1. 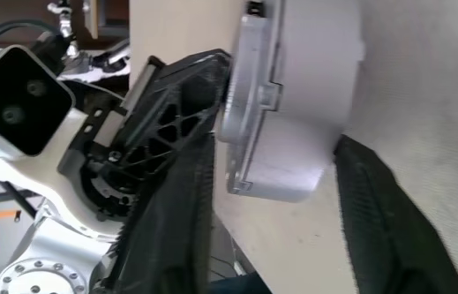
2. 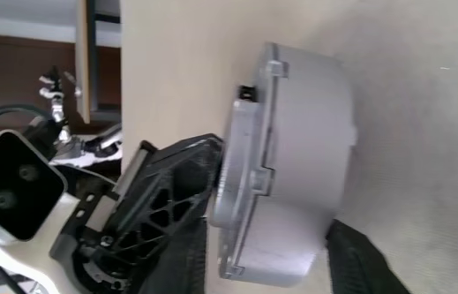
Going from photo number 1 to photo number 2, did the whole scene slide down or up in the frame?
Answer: down
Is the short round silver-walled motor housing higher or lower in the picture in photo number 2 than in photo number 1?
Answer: lower
